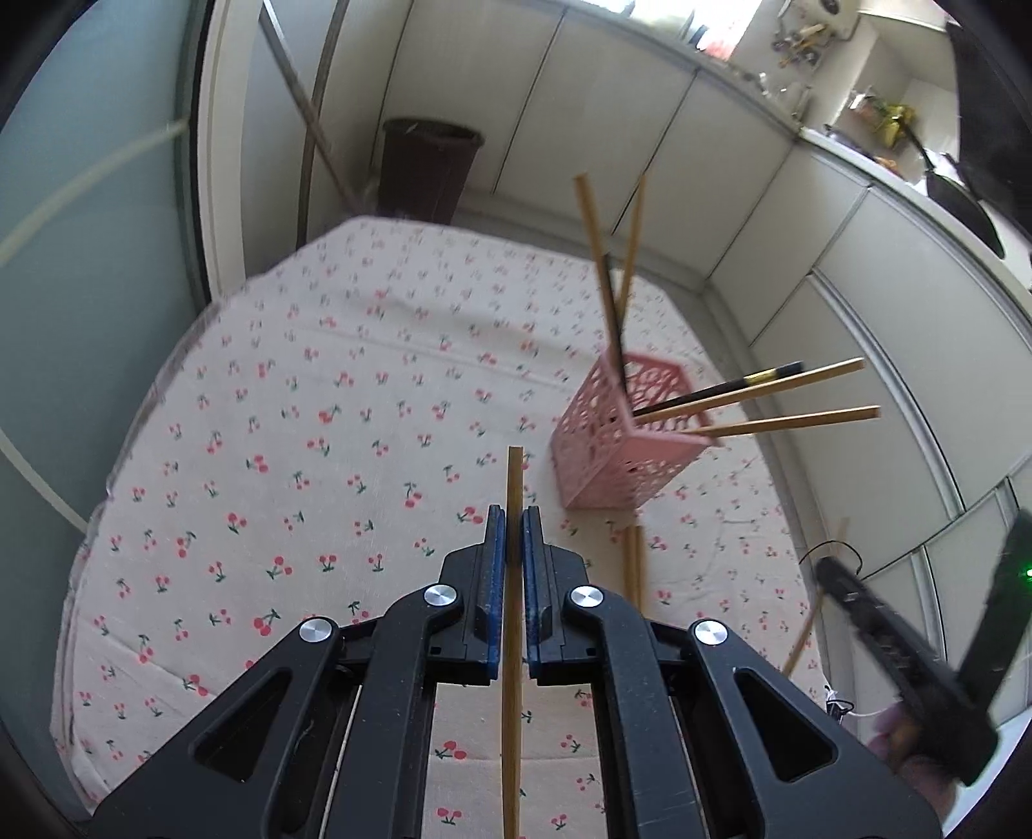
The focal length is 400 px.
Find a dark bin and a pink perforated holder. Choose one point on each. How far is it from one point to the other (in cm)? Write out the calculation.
Dark bin: pixel (427, 155), depth ≈ 74.2 cm
Pink perforated holder: pixel (611, 461), depth ≈ 24.0 cm
Difference in the image plane ≈ 67.8 cm
Depth difference = 74.2 - 24.0 = 50.2 cm
Straight-line distance = sqrt(difference in the image plane^2 + depth difference^2) = sqrt(67.8^2 + 50.2^2) = 84.4 cm
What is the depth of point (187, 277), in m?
0.276
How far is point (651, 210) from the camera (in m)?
1.088
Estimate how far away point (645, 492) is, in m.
0.286
